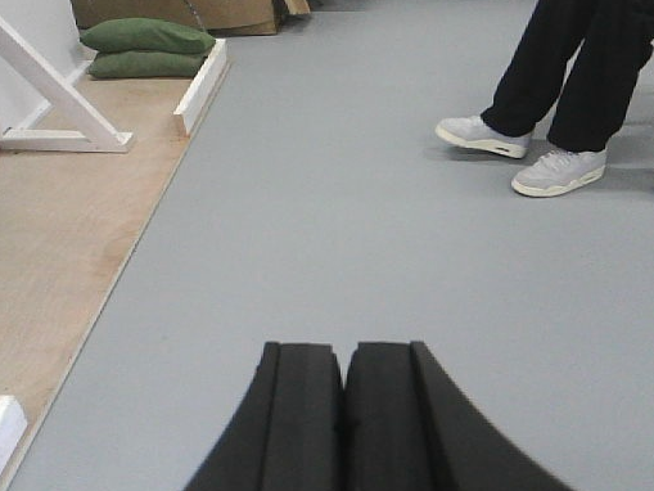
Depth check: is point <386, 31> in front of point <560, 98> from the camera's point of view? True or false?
False
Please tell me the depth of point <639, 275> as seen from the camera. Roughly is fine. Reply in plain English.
1.5 m.
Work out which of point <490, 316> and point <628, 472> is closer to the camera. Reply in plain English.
Point <628, 472> is nearer the lens.
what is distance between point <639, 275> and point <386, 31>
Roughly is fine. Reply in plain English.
It's about 1.7 m.
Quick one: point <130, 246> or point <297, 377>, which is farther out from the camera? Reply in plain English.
Point <130, 246>, I'd say.
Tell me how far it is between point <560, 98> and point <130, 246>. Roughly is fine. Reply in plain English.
Somewhere around 1.2 m.
